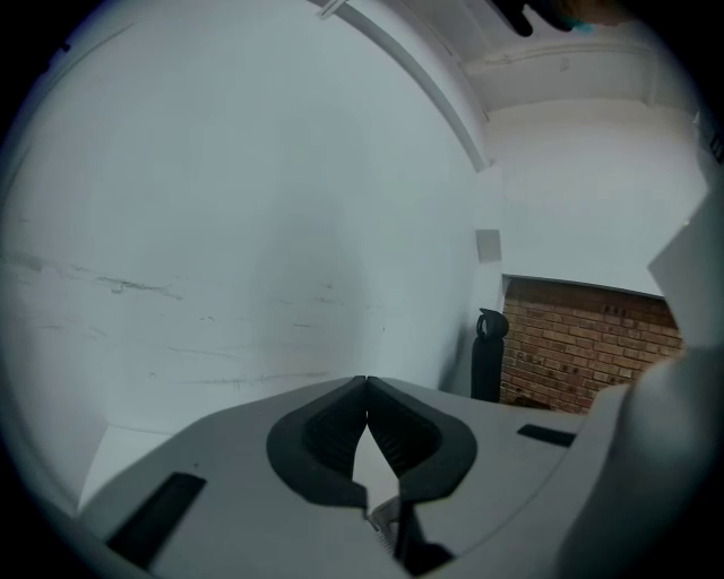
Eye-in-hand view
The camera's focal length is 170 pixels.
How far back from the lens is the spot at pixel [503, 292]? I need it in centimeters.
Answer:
about 96 cm
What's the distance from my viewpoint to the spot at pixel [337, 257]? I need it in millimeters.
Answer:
about 363 mm
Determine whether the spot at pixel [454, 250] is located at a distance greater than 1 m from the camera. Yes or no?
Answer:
no
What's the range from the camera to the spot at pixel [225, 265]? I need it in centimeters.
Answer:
about 23 cm
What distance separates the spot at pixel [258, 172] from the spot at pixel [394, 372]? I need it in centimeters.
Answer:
about 63 cm
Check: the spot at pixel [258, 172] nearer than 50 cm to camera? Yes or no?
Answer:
yes
